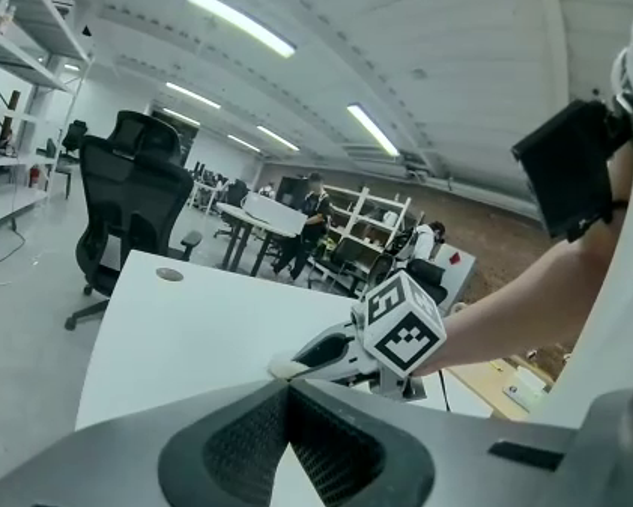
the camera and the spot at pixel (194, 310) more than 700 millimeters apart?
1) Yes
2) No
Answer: 2
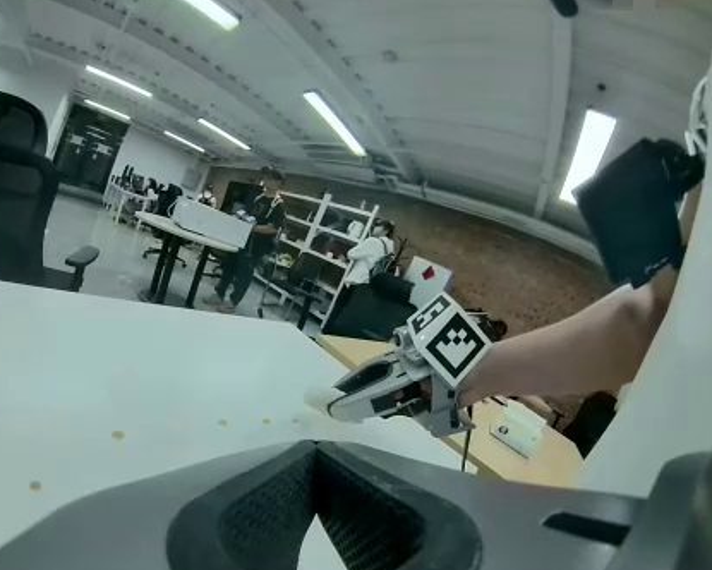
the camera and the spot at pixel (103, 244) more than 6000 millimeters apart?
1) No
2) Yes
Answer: 1
